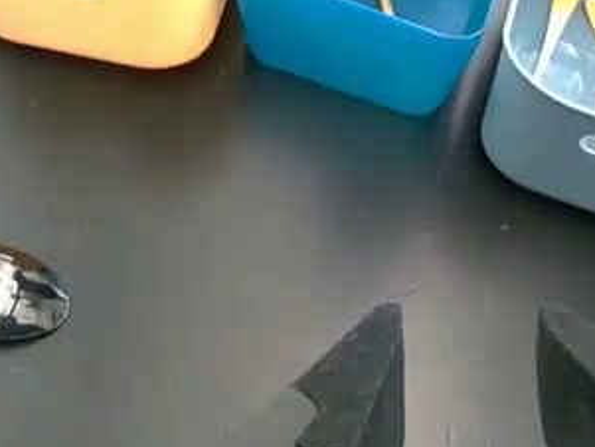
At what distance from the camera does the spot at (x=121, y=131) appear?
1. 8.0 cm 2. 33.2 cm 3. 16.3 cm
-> 2
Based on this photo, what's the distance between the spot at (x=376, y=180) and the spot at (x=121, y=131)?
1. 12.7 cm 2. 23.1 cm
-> 1
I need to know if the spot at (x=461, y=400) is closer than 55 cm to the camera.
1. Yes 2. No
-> 1
